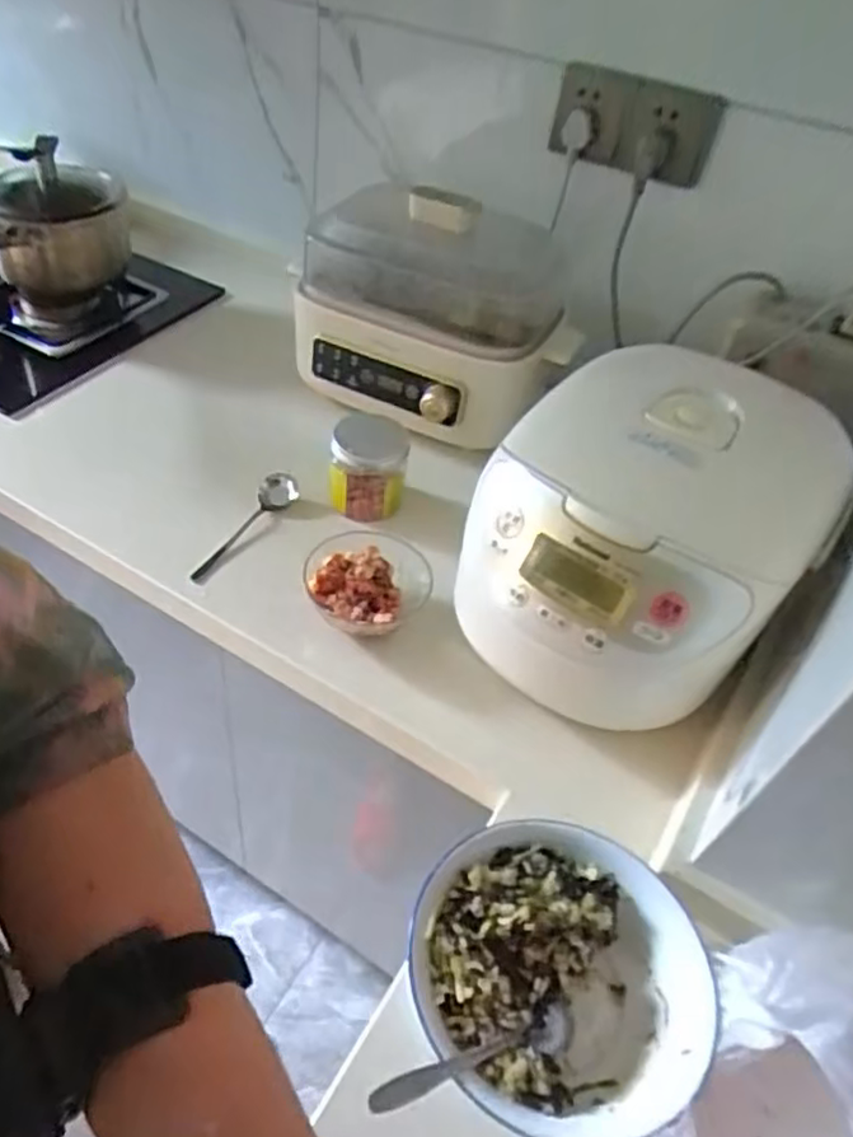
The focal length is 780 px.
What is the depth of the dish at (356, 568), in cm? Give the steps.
Opposite edges: (303, 583), (432, 583)
True span ≈ 12.6 cm
Span in pixels = 432 - 303 = 129 px
Depth = focal length * true span / span in pixels = 780 * 12.6 / 129 = 76.2 cm
